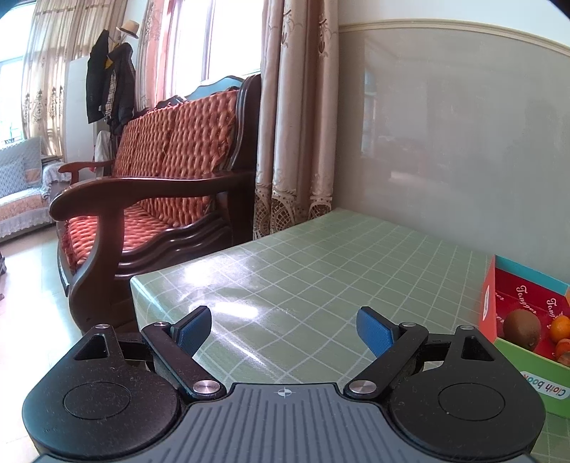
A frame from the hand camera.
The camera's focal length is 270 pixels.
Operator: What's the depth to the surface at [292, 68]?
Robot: roughly 55.0 cm
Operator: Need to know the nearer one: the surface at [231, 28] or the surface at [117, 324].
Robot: the surface at [117, 324]
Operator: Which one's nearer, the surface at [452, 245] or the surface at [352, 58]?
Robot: the surface at [452, 245]
